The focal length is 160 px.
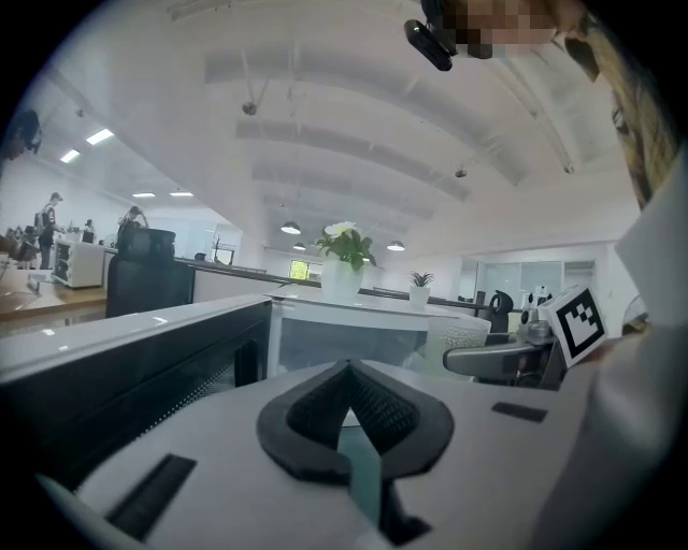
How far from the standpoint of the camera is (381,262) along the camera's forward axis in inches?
219.38

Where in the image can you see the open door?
(129, 376)

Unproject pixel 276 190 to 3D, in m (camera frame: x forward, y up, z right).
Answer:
(3.885, 2.336, -1.864)

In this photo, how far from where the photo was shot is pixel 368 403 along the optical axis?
79mm

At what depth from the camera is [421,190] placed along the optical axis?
3.311 meters

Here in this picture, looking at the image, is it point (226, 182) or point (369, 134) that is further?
point (226, 182)

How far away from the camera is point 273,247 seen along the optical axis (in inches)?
210.36

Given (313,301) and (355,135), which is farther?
(355,135)

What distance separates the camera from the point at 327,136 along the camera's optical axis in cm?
243.8

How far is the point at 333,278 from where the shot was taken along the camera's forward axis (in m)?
0.286

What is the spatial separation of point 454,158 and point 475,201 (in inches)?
53.71

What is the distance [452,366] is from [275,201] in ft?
17.202

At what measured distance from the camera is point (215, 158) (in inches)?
82.12

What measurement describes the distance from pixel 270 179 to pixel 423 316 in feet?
15.108

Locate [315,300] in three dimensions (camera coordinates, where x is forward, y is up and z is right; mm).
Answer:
(239, -35, -46)

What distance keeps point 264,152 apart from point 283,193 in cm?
134.2

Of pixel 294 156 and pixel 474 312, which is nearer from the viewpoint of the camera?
pixel 474 312

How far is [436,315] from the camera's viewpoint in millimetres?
263
